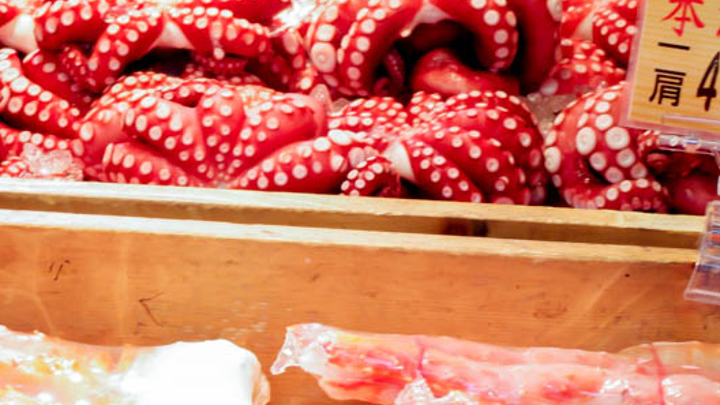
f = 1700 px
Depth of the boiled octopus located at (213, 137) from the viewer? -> 93 cm.
